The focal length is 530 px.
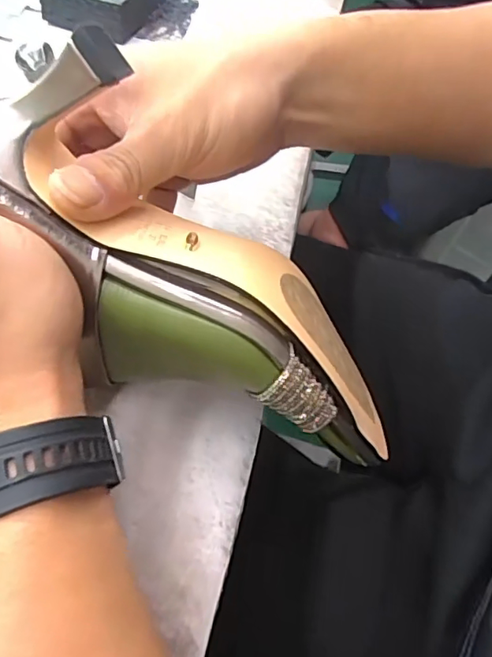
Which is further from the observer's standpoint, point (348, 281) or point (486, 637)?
point (348, 281)

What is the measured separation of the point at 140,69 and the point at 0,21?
425 mm

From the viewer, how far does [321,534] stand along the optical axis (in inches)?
15.50

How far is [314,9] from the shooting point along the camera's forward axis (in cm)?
51.9

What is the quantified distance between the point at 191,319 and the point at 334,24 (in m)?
0.15

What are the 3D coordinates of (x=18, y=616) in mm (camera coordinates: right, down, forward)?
(-58, 72, 143)

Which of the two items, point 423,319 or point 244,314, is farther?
point 423,319

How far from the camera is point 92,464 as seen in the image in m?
0.17

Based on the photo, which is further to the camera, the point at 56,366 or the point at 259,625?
the point at 259,625

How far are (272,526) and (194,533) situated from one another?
17.0 cm

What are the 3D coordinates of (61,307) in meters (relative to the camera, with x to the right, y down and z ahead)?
(-0.061, -0.008, 0.173)

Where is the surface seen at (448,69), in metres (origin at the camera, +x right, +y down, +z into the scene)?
(0.098, -0.127, 0.252)

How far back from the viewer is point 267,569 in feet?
1.25

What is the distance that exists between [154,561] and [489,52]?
0.914ft

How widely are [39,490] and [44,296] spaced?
0.190 ft

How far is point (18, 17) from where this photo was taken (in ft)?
1.68

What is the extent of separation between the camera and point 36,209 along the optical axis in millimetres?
181

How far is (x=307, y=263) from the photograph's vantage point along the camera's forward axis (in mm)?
511

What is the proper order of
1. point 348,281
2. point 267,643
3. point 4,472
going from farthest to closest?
point 348,281, point 267,643, point 4,472

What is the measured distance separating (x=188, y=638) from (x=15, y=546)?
9.7 cm

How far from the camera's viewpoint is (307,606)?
0.37 metres

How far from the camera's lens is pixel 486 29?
0.830 feet

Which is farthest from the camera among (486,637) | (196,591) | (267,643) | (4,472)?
(267,643)
